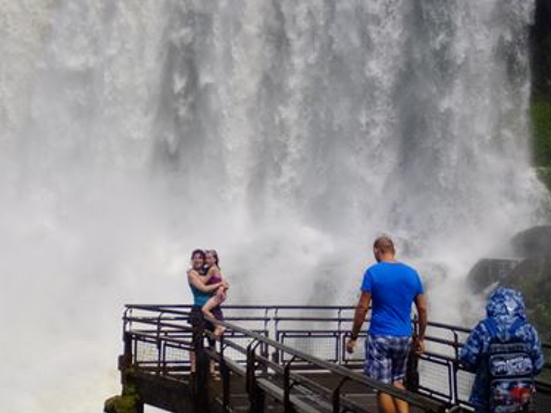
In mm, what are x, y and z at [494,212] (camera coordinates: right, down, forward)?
(4479, 113, 18792)

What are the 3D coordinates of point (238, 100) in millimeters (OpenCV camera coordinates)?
(-911, -2622, 22106)

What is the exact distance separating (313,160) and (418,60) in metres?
3.24

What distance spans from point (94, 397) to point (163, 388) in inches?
253

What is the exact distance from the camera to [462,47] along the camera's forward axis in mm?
19009

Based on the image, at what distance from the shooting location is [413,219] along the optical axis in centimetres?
1918

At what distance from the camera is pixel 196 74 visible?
77.7ft

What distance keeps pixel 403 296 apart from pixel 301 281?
1182 centimetres

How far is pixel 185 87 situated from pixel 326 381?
15.1 meters

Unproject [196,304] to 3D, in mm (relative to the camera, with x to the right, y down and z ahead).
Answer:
(-803, 994, 9051)

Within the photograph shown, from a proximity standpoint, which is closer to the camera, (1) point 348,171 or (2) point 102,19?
(1) point 348,171

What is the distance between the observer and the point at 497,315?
17.4ft

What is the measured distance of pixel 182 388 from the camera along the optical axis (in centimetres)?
896

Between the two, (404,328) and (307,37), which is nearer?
(404,328)

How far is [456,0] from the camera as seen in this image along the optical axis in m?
19.0

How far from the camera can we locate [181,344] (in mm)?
9811

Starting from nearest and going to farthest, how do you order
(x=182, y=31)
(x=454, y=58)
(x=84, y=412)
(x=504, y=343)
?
1. (x=504, y=343)
2. (x=84, y=412)
3. (x=454, y=58)
4. (x=182, y=31)

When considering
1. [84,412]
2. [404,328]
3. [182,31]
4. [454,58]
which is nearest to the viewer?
[404,328]

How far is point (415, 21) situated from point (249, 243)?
6064mm

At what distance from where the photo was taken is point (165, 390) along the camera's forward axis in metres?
9.29

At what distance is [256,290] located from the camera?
18.4 m

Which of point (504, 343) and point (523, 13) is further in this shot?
point (523, 13)

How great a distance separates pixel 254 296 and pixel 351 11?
6744mm
